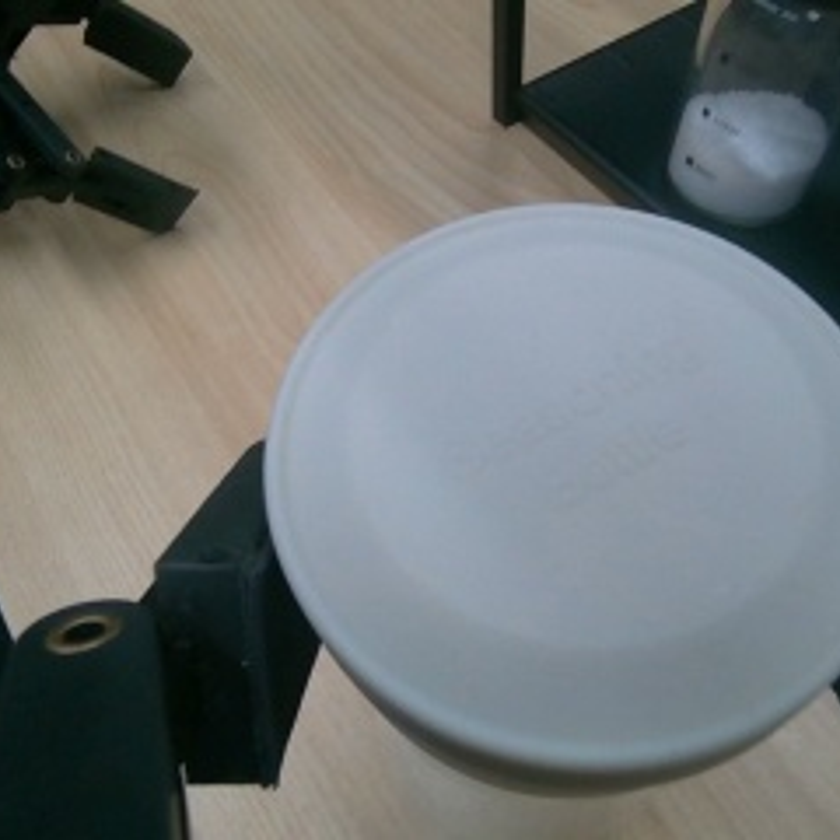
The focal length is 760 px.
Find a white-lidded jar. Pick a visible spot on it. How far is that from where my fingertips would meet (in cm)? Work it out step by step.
Where the fingertips would meet: pixel (539, 465), depth ≈ 11.2 cm
White-lidded jar: pixel (586, 481), depth ≈ 7.4 cm
Ahead = object depth − fingertip depth = 7.4 − 11.2 = -3.8 cm
Right of the fingertips ≈ 0.2 cm
Down from the fingertips ≈ -0.1 cm
Distance = √(ahead² + right² + down²) = √((-3.8)² + 0.2² + (-0.1)²) = 3.8 cm
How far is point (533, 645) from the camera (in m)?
0.065
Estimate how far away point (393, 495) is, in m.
0.073
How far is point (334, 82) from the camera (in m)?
0.365
